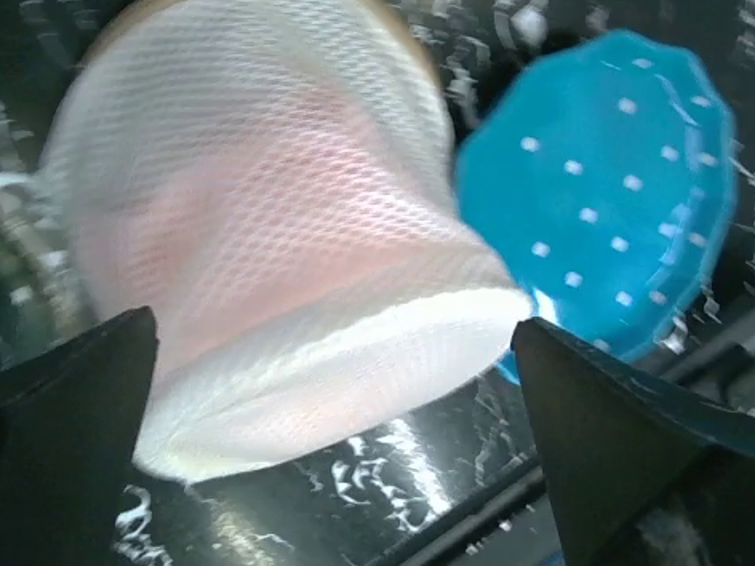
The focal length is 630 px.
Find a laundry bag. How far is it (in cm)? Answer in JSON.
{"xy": [245, 167], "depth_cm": 20.4}
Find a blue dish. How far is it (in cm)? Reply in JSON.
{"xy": [594, 176], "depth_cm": 34.4}
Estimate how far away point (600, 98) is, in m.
0.328
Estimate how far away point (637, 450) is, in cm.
8.8
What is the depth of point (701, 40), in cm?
35.5
